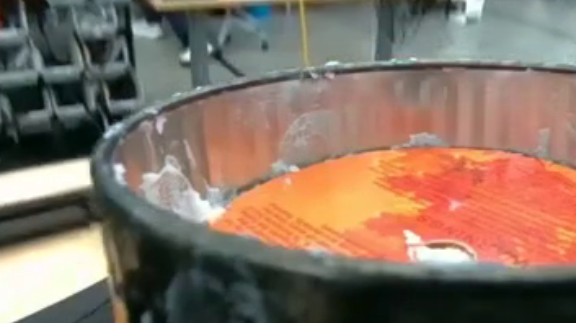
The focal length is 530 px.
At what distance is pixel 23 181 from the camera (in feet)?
2.707

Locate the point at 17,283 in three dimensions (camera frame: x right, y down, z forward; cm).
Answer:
(-30.4, 13.8, 65.6)

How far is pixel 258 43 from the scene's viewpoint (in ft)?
13.194

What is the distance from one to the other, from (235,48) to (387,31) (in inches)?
48.66

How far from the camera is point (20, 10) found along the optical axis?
2.217 m

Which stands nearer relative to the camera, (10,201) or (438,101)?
(438,101)

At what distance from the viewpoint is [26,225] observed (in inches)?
28.63

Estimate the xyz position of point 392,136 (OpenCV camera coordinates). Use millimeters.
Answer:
(27, -7, 134)

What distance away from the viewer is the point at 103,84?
2444 mm

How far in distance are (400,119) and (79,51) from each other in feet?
7.905

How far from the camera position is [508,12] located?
4.777 meters

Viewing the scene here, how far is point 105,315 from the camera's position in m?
0.069

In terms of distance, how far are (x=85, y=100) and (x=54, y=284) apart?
1.939 m

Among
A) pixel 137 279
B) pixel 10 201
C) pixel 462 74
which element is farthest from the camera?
pixel 10 201

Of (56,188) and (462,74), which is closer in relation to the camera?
(462,74)

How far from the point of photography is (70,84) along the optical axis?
7.908 feet

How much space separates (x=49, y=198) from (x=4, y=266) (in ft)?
0.404
